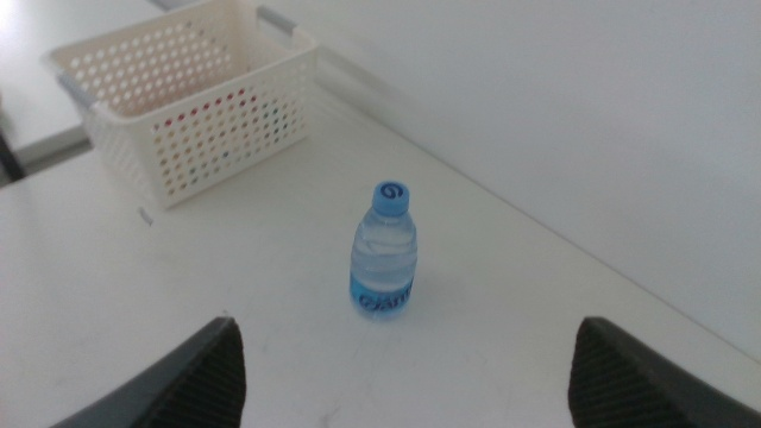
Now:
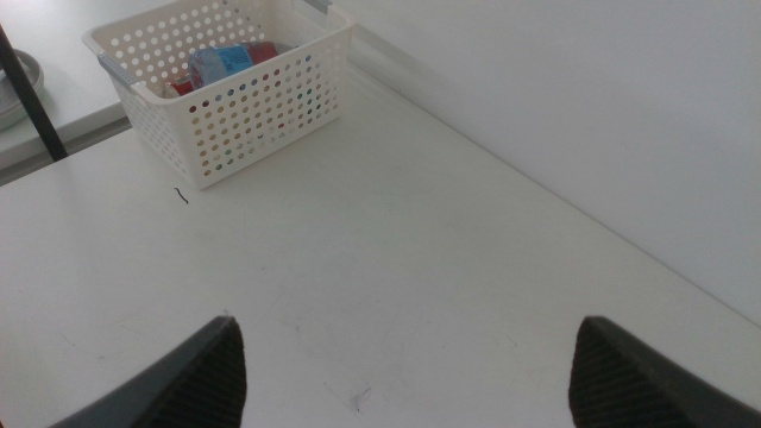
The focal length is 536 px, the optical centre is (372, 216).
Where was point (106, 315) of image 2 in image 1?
[64, 341]
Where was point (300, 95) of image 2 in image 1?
[266, 115]
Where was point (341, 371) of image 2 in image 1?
[310, 391]
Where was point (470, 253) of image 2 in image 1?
[438, 269]
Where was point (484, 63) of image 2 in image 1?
[448, 82]
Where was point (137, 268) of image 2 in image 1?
[97, 291]
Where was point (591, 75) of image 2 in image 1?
[550, 93]
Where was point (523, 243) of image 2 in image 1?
[490, 258]
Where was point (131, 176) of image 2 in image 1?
[92, 198]
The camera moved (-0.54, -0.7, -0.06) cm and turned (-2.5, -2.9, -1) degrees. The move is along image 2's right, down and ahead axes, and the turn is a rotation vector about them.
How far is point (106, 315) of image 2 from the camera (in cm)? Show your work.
Same point in image 1: (64, 341)
Lens distortion: small
Corrected for the turn = (64, 341) rotated by (2.5, 2.9, 1) degrees = (100, 309)
Shift in x = 100 - 106 = -6 px, too small to triangulate
Estimated depth ≈ 52.8 cm
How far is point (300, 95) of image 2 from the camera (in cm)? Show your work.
Same point in image 1: (266, 115)
Lens distortion: small
Corrected for the turn = (266, 115) rotated by (2.5, 2.9, 1) degrees = (295, 90)
Shift in x = 295 - 300 = -5 px, too small to triangulate
Estimated depth ≈ 66.4 cm
